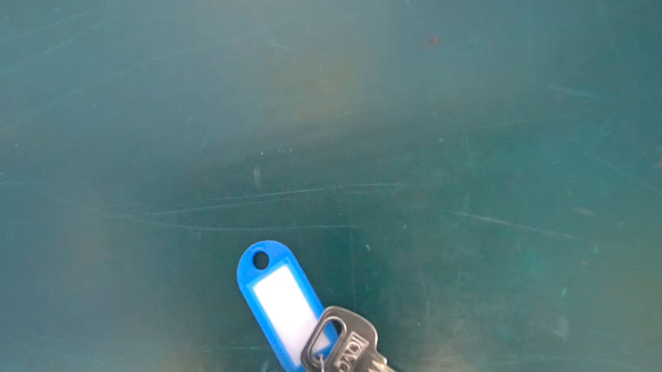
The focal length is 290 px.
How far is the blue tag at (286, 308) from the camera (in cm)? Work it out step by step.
Real span ≈ 2.2 cm
Edge pixels: (259, 324), (315, 293)
Span in the image = √((315 - 259)² + (324 - 293)²) = 64 px
Distance = focal length × real span / span in the image = 290 × 2.2 / 64 = 10.0 cm
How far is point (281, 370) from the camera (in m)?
0.105
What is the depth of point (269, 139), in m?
0.110
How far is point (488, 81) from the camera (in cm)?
9.9
